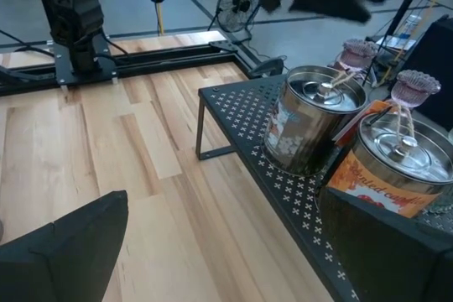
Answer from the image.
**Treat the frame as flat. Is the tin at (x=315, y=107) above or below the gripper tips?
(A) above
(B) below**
(A) above

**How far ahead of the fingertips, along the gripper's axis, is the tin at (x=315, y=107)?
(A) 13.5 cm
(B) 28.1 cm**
(A) 13.5 cm

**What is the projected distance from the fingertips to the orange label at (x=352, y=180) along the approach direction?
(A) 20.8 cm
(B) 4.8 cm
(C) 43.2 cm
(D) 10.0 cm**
(D) 10.0 cm

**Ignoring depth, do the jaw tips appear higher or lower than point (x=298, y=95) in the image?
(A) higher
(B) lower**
(B) lower

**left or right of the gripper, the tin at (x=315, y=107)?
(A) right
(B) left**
(A) right

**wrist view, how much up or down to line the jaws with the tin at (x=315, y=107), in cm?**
up: 1.0 cm

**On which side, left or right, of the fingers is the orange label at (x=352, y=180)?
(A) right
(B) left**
(A) right

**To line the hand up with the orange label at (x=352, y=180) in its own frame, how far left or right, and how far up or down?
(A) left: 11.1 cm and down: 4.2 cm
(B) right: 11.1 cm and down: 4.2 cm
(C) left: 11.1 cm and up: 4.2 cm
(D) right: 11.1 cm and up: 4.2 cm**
(B) right: 11.1 cm and down: 4.2 cm

